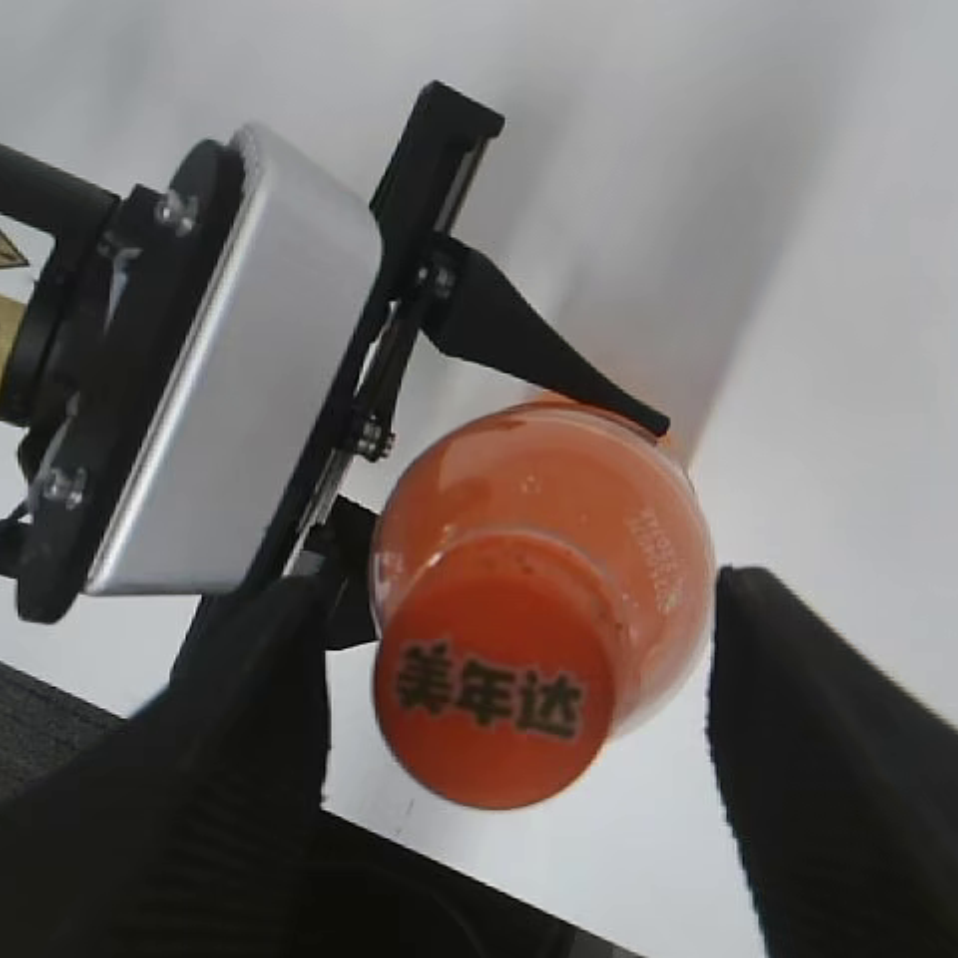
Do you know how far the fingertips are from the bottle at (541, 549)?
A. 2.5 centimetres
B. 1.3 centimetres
B

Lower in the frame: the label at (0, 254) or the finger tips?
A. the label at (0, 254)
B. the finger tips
B

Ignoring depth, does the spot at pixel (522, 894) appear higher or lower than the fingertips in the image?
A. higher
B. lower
B

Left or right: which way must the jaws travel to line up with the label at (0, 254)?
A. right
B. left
B

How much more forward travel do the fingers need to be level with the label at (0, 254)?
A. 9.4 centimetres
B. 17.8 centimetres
A

